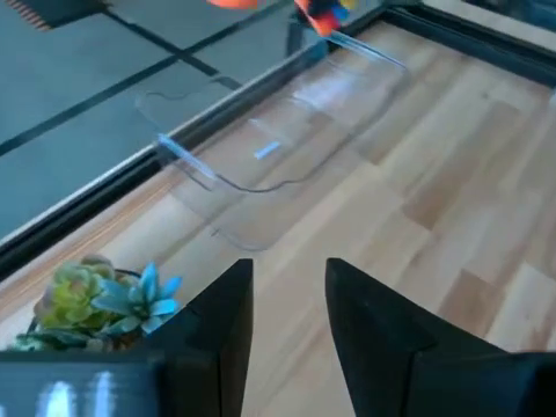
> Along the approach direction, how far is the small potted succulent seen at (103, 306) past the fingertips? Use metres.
0.101 m
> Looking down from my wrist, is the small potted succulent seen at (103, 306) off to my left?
Yes
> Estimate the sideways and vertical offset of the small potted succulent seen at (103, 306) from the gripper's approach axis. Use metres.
0.107 m to the left, 0.079 m down
